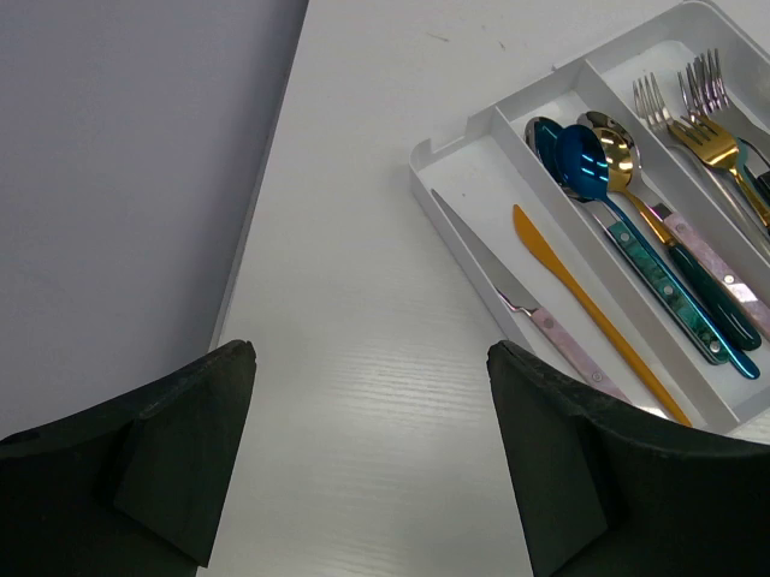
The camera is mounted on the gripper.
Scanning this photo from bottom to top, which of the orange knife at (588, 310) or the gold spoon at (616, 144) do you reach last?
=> the gold spoon
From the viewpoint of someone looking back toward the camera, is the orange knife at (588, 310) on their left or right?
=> left
